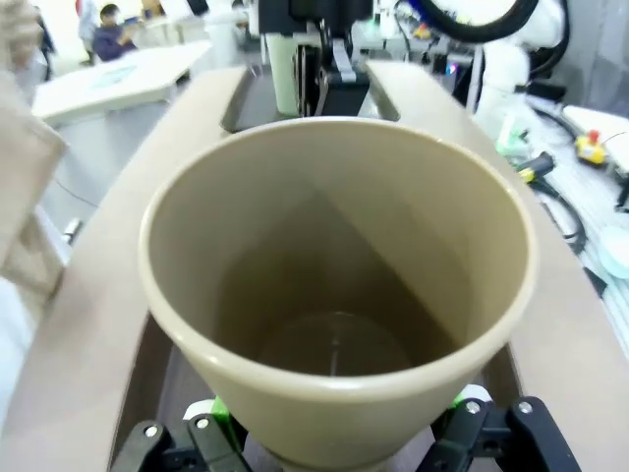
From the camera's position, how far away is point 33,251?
292mm

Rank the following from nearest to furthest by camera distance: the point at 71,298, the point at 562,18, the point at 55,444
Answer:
the point at 55,444 < the point at 71,298 < the point at 562,18

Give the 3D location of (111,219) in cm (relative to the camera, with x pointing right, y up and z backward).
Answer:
(-25.9, 2.7, -40.8)

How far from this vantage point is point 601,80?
7.815ft

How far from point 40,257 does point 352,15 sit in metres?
0.37

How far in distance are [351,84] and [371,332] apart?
151mm

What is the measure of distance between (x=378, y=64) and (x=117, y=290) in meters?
0.85

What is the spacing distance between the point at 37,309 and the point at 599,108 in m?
4.04

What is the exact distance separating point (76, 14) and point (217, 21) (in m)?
2.45

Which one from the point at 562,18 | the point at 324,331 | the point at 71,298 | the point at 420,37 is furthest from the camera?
the point at 420,37

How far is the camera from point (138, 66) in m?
1.13

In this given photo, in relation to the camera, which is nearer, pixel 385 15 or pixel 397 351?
pixel 397 351

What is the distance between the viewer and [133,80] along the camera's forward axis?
3.261 feet

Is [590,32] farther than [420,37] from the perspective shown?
Yes

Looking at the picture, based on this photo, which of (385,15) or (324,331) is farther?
(385,15)

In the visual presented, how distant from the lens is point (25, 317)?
287mm

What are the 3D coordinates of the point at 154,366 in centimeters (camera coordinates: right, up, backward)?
(-12.5, -9.8, -25.0)

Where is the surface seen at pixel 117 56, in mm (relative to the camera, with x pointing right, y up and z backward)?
(-2019, 1898, -2943)

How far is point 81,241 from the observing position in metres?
0.38

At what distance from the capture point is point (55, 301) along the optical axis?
0.31 m

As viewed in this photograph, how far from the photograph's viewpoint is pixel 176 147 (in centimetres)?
53.7

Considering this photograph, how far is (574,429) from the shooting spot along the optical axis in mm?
203

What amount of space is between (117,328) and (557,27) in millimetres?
959
